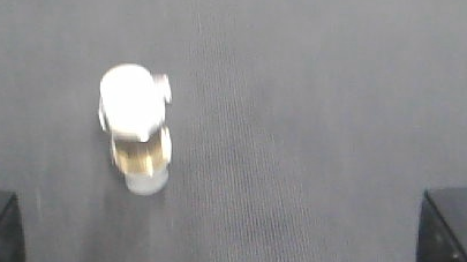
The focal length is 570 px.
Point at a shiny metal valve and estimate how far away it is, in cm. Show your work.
Location: (134, 94)
Edges: (104, 129), (168, 128)
Span in pixels = sqrt((168 - 104)^2 + (129 - 128)^2) = 64 px
Real span: about 4.2 cm
Distance = focal length * real span / span in pixels = 570 * 4.2 / 64 = 37.4 cm
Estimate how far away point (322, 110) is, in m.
0.459
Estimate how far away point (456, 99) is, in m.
0.469
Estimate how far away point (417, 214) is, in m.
0.402
